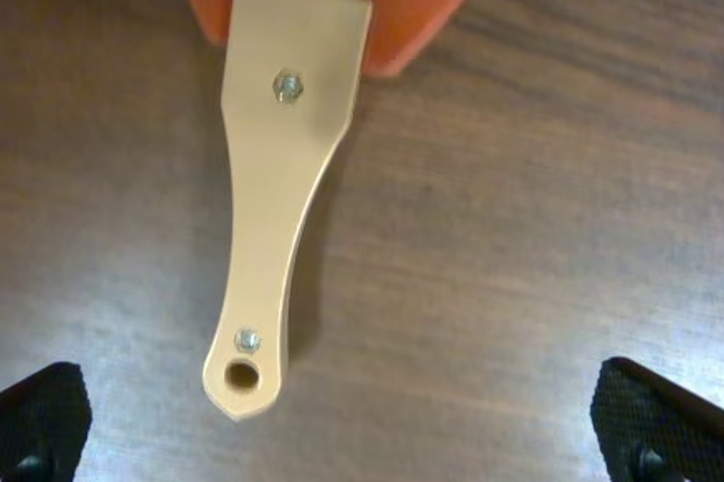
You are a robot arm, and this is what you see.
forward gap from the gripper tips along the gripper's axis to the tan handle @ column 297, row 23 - 0.065 m
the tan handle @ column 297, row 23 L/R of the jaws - left
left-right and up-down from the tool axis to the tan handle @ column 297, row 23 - left: 0.011 m; up: 0.053 m
